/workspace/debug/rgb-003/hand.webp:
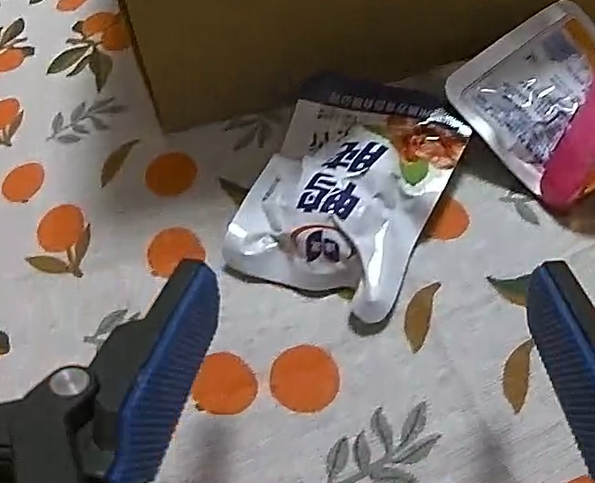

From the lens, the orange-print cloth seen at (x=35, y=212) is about 7.9 inches away.
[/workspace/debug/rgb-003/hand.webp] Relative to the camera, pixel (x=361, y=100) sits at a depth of 7.9 inches.
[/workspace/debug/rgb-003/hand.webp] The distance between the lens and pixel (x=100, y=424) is 3.0 inches.
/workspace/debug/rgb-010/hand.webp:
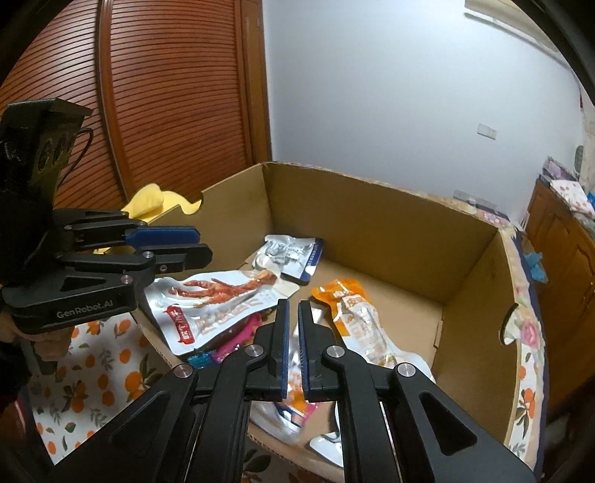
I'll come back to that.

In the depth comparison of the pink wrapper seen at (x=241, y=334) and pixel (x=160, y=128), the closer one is the pink wrapper seen at (x=241, y=334).
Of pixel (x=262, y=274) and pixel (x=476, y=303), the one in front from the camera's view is pixel (x=476, y=303).
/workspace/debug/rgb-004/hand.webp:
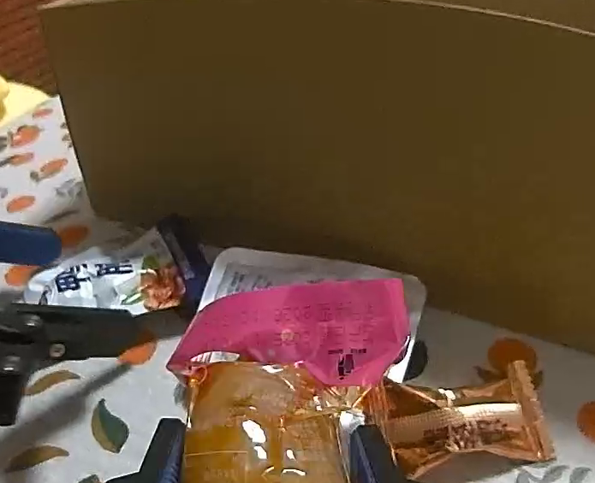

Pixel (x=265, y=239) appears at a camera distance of 9.2 inches.
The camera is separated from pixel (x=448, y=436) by 5.6 inches.
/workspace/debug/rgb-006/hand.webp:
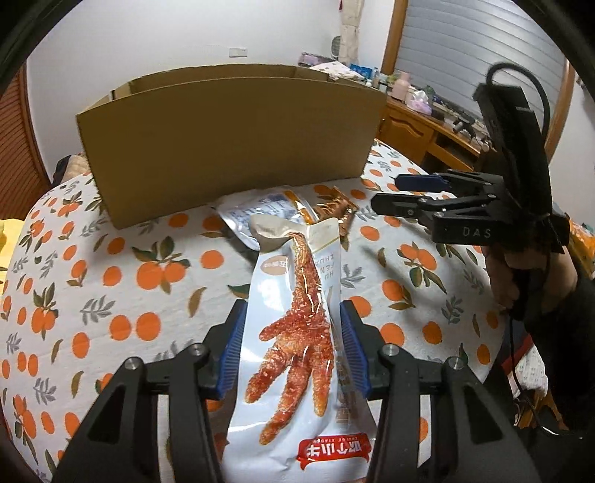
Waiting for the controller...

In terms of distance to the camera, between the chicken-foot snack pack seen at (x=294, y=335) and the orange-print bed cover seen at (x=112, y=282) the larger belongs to the orange-print bed cover.
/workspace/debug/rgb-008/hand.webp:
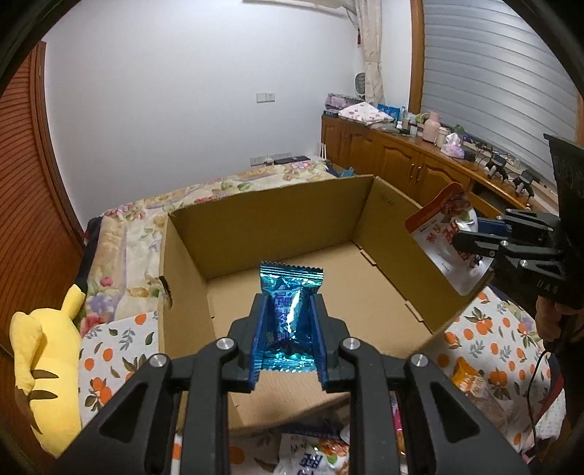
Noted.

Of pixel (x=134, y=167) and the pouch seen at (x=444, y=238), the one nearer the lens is the pouch seen at (x=444, y=238).
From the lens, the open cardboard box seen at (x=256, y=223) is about 11.5 inches away.
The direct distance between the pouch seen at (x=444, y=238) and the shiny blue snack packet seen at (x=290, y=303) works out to 5.4 inches.
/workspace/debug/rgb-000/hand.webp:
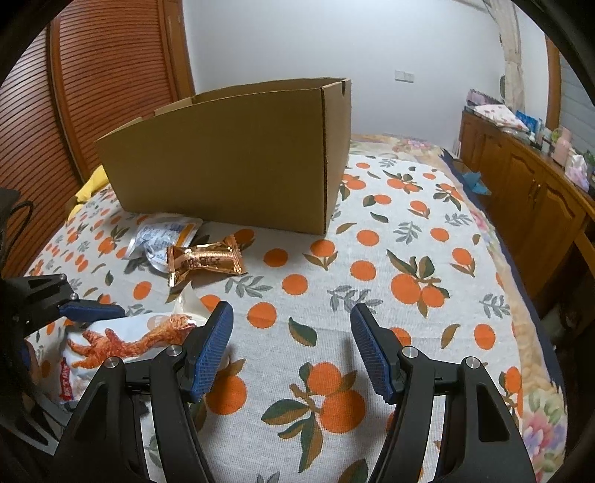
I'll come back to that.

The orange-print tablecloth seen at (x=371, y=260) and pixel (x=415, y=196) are 4.8 inches apart.
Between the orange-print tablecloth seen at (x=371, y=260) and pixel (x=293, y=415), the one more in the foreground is pixel (x=293, y=415).
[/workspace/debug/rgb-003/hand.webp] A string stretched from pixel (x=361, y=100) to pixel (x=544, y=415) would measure 5.0 inches.
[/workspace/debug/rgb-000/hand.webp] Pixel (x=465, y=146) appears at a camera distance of 55.4 inches.
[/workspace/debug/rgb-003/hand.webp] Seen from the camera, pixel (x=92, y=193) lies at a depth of 8.0 inches.
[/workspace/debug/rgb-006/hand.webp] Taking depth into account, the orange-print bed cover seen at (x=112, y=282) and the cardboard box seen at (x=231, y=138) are 6.1 inches apart.
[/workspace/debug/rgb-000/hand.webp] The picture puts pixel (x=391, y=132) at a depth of 68.1 inches.
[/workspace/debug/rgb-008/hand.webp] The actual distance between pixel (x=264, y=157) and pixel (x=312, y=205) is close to 73.1 inches.
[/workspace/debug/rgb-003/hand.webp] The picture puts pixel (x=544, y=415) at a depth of 5.8 inches.
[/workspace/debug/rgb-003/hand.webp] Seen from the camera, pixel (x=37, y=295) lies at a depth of 7.2 inches.
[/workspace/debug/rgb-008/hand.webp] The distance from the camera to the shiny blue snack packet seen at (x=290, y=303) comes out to 4.6 inches.
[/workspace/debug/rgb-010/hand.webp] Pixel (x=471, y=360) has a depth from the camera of 4.4 inches.
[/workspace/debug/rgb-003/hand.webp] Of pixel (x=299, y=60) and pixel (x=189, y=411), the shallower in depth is pixel (x=189, y=411).
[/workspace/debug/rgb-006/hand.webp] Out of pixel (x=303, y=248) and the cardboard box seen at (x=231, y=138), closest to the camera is pixel (x=303, y=248).
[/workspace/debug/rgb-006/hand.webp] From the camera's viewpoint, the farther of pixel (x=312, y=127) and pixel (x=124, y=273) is pixel (x=312, y=127).
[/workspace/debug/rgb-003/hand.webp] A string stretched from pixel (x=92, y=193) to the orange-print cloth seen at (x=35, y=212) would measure 1.0 inches.
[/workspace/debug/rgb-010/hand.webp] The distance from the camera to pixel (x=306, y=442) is 5.3 inches.
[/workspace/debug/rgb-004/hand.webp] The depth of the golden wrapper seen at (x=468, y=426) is 5.7 inches.
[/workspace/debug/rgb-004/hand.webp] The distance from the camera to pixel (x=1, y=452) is 6.2 inches.
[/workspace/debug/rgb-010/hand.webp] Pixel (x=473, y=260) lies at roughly 7.4 inches from the camera.
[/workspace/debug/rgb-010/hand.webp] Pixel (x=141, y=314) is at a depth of 6.4 inches.
